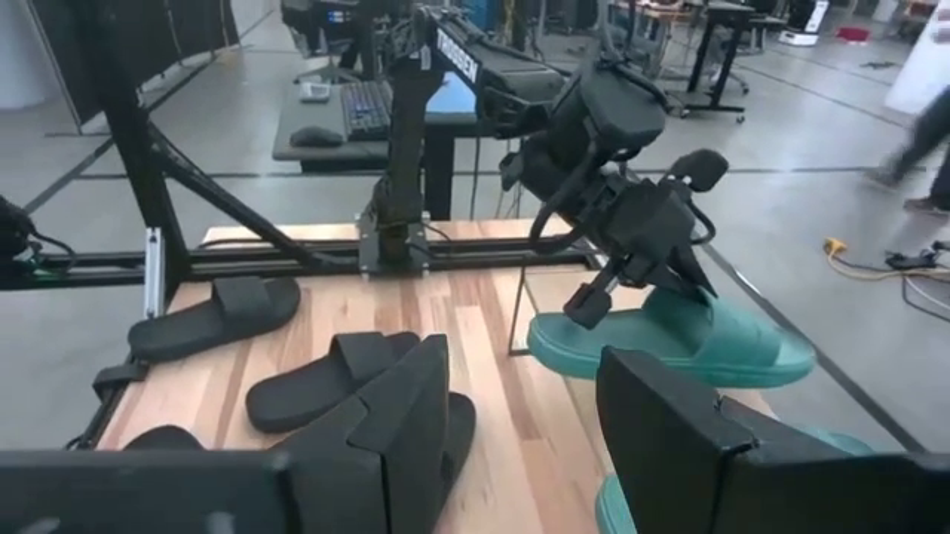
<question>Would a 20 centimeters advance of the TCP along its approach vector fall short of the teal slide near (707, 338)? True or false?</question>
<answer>True</answer>
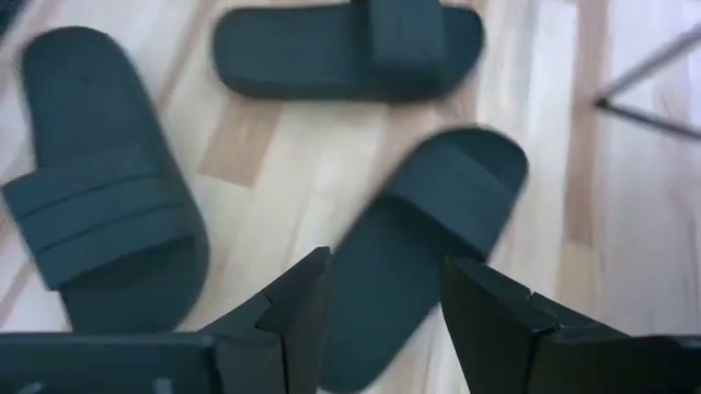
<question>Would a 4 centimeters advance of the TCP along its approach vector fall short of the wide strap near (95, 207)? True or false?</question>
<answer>True</answer>
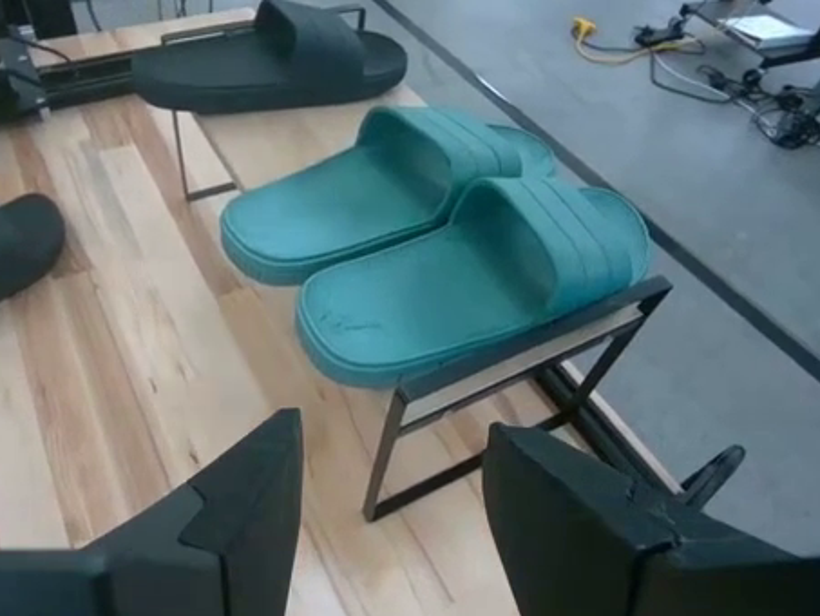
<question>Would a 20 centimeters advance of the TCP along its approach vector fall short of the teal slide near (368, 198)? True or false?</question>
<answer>True</answer>
